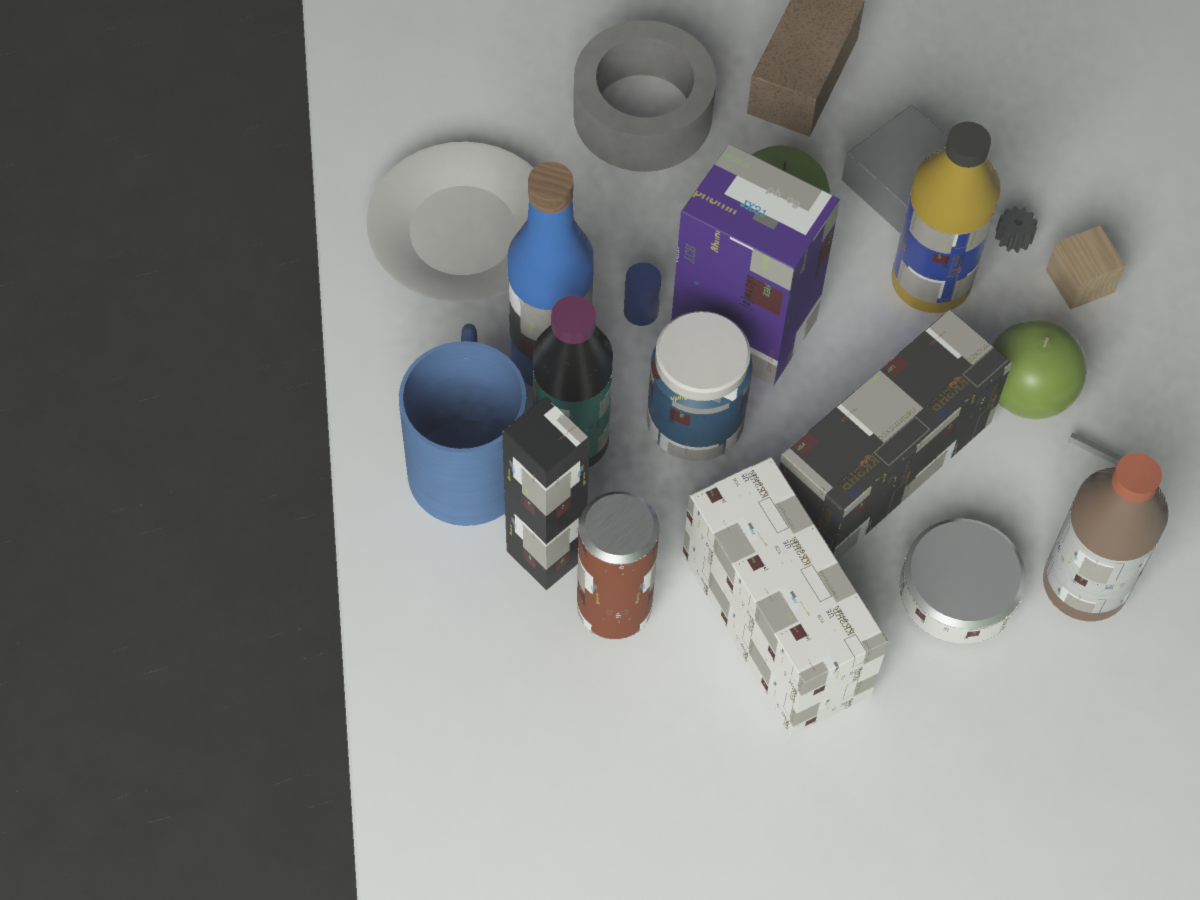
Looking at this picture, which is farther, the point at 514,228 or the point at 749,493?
the point at 514,228

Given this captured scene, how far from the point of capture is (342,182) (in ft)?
5.998

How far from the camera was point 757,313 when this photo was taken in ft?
5.507

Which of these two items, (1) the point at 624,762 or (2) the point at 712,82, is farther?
(2) the point at 712,82

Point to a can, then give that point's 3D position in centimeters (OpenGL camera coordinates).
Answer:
(616, 564), at (1.1, -7.5, -153.9)

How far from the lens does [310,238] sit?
8.996 ft

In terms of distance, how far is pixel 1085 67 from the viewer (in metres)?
1.893

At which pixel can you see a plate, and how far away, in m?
(450, 220), 1.809 m

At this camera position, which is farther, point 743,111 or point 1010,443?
point 743,111

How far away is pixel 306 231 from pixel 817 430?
124.2 centimetres

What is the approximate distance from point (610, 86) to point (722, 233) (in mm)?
303

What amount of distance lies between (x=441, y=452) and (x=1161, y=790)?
543 millimetres

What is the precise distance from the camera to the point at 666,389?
1648 millimetres

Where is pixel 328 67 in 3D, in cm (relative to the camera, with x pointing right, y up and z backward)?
(-21.7, 30.5, -187.9)

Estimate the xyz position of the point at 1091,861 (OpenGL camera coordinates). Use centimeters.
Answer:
(33.1, -27.7, -158.5)

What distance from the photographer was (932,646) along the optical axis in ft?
5.433

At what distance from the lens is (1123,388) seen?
175.6 centimetres

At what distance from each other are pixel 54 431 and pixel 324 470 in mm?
305

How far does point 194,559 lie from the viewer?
2548 millimetres
